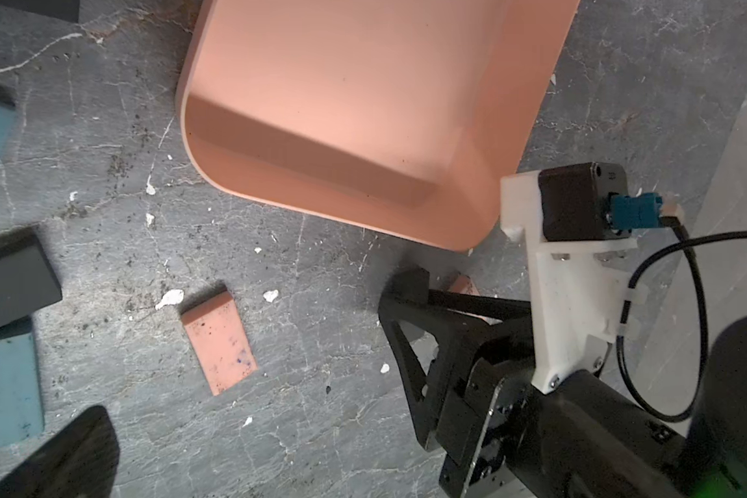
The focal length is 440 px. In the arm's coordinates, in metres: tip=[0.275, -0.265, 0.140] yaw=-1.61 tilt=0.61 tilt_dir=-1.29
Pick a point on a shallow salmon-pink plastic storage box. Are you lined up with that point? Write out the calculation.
Shallow salmon-pink plastic storage box: pixel (364, 80)
Where the gripper would land if it went straight down: (176, 241)
Offset right in the picture ≈ 0.098 m
Offset up in the picture ≈ 0.063 m
Picture right, in the arm's axes = (cos(yaw), sin(yaw)) = (cos(-1.61), sin(-1.61)) = (-0.039, -0.999)
Picture up, in the arm's axes = (-sin(yaw), cos(yaw)) = (0.999, -0.039)
Move = offset right × picture right + offset up × picture up = 0.098 × (-0.039, -0.999) + 0.063 × (0.999, -0.039) = (0.059, -0.100) m
Target = tip + move = (0.275, -0.265) + (0.059, -0.100) = (0.334, -0.365) m
Distance to move = √(0.059² + (-0.100)²) = 0.116 m
Lined up (within 0.02 m)? 0.116 ≥ 0.02, so no
